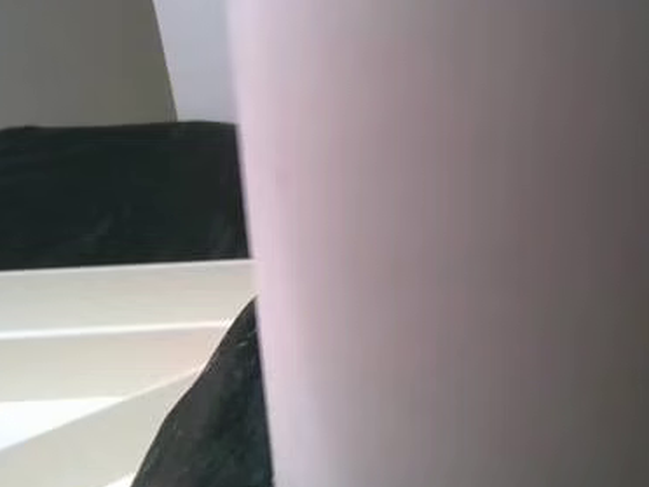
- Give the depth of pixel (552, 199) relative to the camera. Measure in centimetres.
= 5.3
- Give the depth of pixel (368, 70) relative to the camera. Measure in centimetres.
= 5.8
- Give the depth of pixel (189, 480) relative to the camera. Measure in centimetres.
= 6.8
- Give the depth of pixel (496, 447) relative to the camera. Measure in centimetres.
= 6.2
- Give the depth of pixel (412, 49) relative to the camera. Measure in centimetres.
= 5.5
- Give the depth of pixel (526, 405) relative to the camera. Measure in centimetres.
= 6.0
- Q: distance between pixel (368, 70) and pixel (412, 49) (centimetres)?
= 0.4
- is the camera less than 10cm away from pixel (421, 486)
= yep
